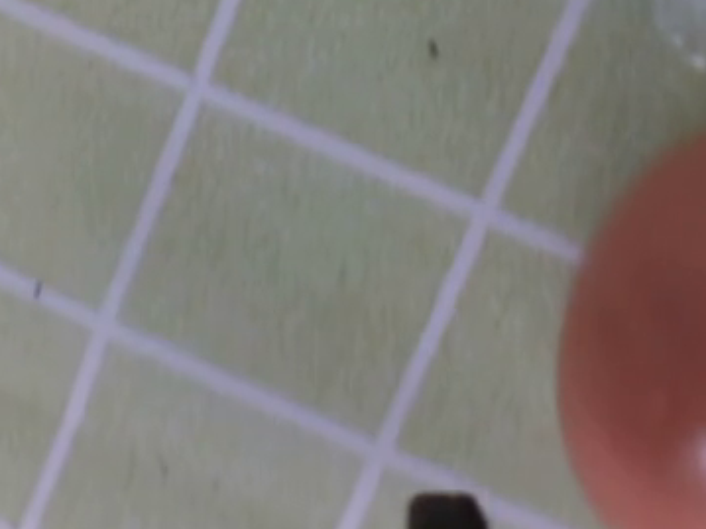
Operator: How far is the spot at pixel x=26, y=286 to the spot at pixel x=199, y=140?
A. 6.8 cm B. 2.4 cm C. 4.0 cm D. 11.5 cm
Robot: C
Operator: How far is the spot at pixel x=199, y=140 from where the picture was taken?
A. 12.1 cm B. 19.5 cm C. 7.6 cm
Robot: B
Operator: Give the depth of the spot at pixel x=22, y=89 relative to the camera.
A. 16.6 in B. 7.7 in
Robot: B
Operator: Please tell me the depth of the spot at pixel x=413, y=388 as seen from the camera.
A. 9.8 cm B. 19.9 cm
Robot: B
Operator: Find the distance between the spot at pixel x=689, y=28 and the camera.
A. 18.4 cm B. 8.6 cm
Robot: A
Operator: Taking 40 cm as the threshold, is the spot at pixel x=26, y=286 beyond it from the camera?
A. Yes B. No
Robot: B
